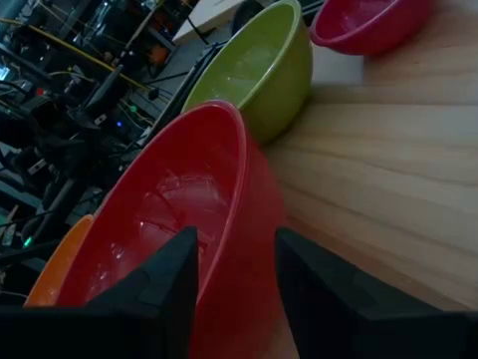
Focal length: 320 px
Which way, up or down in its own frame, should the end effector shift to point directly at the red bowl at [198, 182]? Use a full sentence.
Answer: In gripper coordinates, the vertical direction toward the red bowl at [198, 182] is down.
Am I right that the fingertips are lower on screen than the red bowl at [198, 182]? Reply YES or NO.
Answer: YES.
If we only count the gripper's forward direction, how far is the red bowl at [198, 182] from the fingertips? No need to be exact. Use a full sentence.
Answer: Measured along the approach axis, the fingertips are short of the red bowl at [198, 182] by 198mm.
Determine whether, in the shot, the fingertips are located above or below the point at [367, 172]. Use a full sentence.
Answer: In the shot, the fingertips are below the point at [367, 172].
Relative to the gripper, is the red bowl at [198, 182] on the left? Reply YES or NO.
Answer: YES
